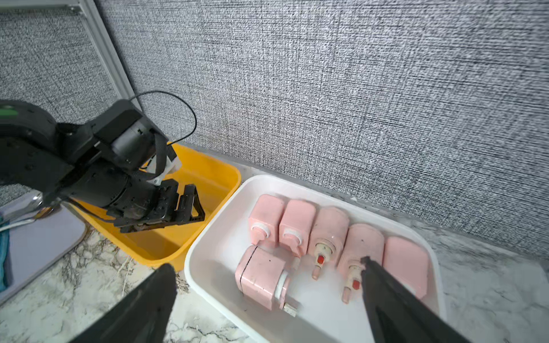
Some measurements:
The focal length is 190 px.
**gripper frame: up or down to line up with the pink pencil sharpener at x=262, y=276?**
Move the gripper down.

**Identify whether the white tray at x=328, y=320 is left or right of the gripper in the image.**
The white tray at x=328, y=320? right.

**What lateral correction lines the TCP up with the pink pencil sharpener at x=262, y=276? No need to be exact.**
Approximately 1 centimetre left.

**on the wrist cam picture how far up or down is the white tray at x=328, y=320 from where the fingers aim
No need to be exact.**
Jog 24 centimetres down.

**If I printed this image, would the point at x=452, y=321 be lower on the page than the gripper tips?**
Yes.

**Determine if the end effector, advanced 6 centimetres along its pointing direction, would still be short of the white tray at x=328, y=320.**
yes

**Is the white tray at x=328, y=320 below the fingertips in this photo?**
Yes.

